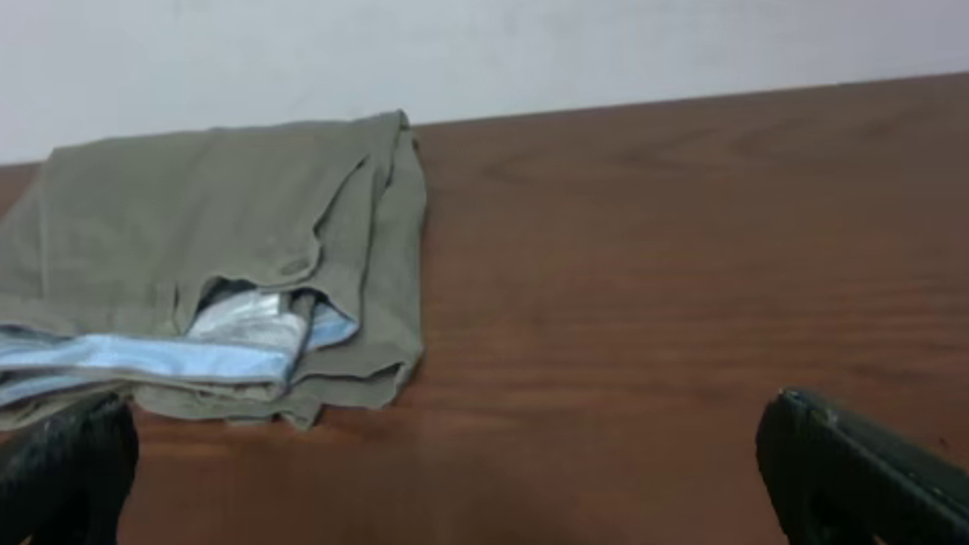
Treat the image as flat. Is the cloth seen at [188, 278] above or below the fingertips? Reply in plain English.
In the image, the cloth seen at [188, 278] is above the fingertips.

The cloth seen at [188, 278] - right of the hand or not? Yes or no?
no

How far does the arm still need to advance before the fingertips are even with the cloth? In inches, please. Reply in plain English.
Counting only the direction the gripper points, the cloth is ahead of the jaw tips by 10.0 in.

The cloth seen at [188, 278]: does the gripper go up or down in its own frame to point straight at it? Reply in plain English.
In the gripper's frame, the vertical direction toward the cloth seen at [188, 278] is down.

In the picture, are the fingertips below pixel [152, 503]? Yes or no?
No.

